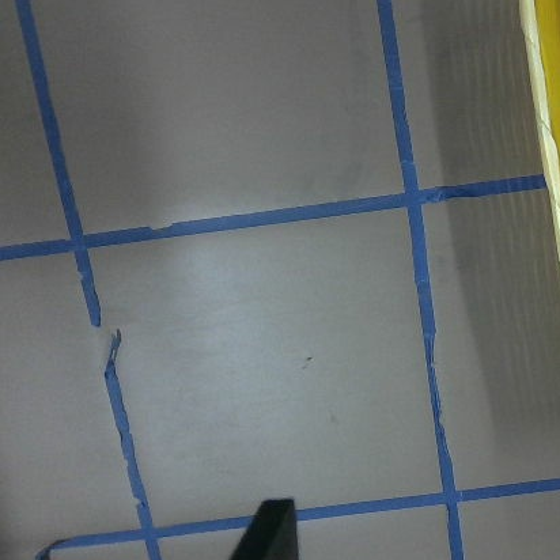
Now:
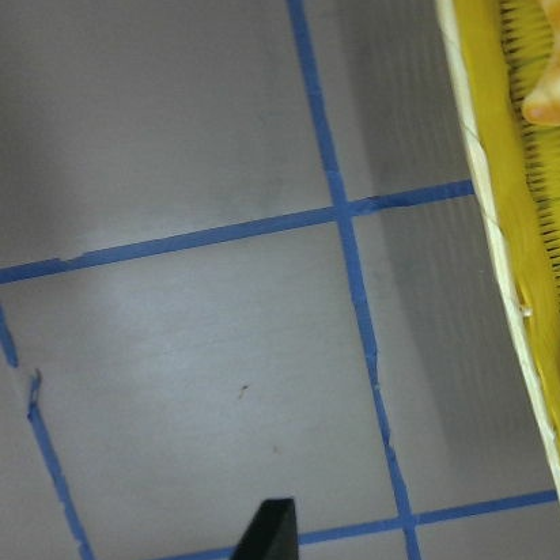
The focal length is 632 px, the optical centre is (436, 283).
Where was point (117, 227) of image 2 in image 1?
[207, 202]
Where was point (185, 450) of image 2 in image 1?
[247, 416]
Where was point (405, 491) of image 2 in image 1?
[450, 467]
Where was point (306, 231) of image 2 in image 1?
[378, 215]
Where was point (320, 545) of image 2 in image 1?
[366, 516]
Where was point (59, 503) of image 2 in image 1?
[123, 461]
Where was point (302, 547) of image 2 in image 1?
[349, 518]
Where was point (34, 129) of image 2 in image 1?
[141, 108]
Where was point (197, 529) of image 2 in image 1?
[251, 494]
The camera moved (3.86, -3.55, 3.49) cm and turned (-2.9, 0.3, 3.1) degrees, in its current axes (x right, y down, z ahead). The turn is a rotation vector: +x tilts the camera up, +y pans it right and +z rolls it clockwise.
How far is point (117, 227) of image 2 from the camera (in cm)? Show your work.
Match in image 1: (207, 202)
Lens distortion: small
With the camera's turn undone = (207, 202) rotated by (2.9, -0.3, -3.1) degrees = (197, 182)
Parallax in x = 197 - 117 = 80 px
Pixels from centre = 197 - 436 = -239 px
Depth = (focal length * move right - pixels from centre * move ahead) / parallax = (632 * 3.86 - (-239) * 3.49) / 80 = (2439.52 - (-834.11)) / 80 = 3273.63 / 80 = 40.9 cm
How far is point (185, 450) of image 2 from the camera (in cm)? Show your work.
Match in image 1: (247, 416)
Lens distortion: small
With the camera's turn undone = (247, 416) rotated by (2.9, -0.3, -3.1) degrees = (252, 393)
Parallax in x = 252 - 185 = 67 px
Pixels from centre = 252 - 436 = -184 px
Depth = (focal length * move right - pixels from centre * move ahead) / parallax = (632 * 3.86 - (-184) * 3.49) / 67 = (2439.52 - (-642.16)) / 67 = 3081.68 / 67 = 46.0 cm
